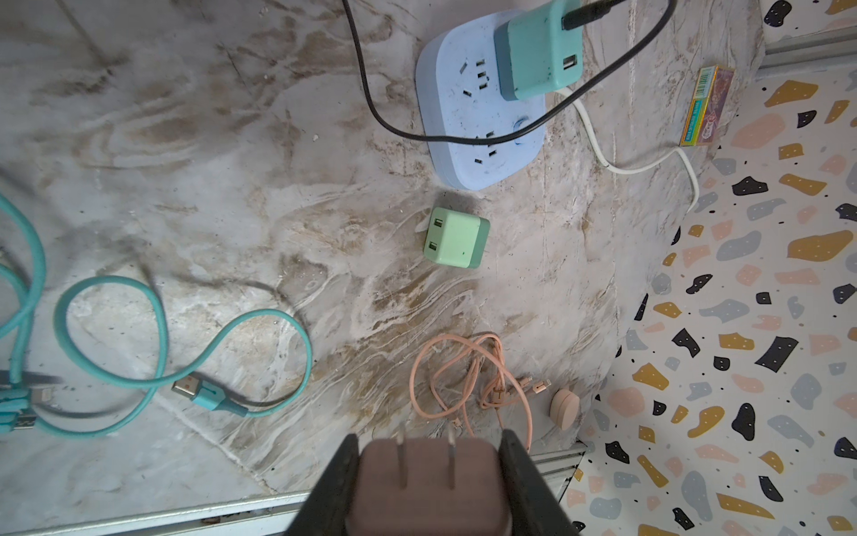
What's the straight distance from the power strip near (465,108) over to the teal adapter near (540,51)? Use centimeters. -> 5.1 cm
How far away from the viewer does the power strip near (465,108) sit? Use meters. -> 0.200 m
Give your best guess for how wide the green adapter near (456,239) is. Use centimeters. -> 5.0 cm
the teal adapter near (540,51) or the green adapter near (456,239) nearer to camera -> the teal adapter
